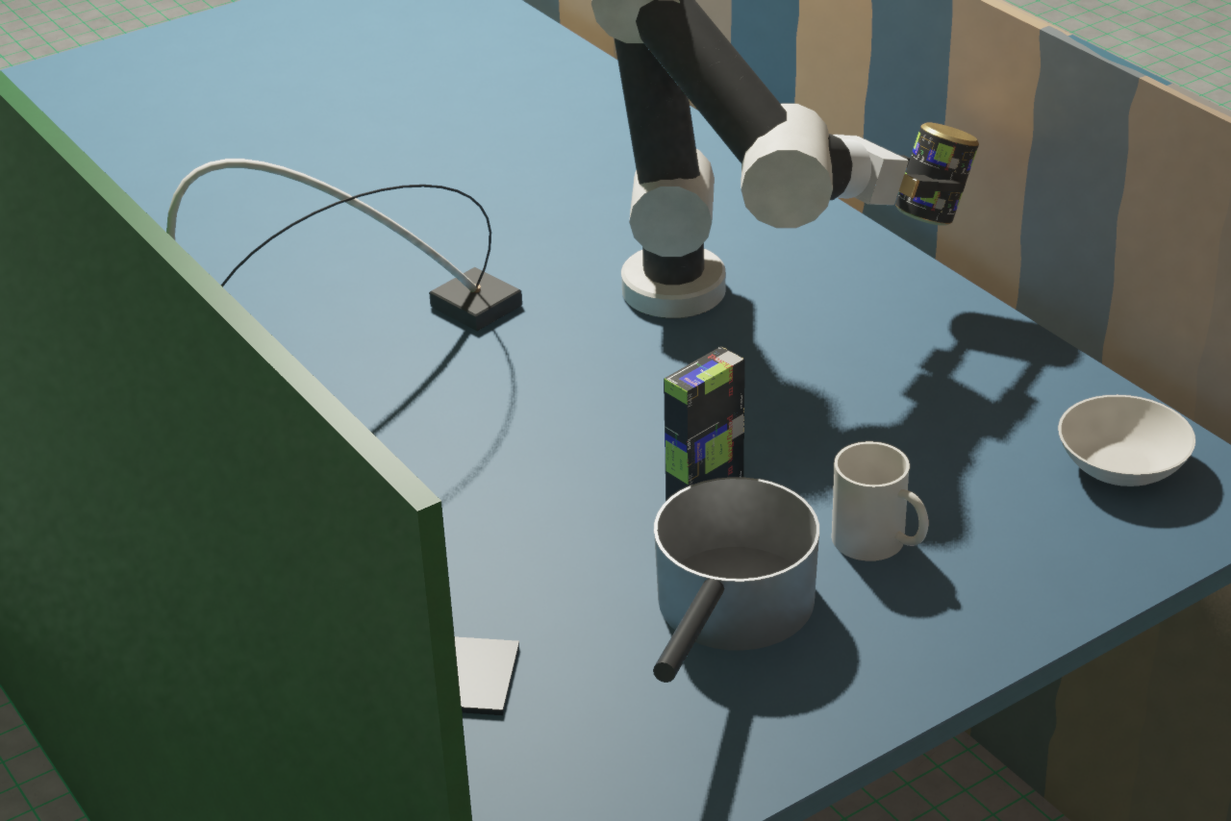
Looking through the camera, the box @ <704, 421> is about 2.25 m away.
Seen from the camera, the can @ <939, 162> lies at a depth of 2.55 m.
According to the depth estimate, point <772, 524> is 2.25 m from the camera.
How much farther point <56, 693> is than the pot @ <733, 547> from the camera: 0.65 m.
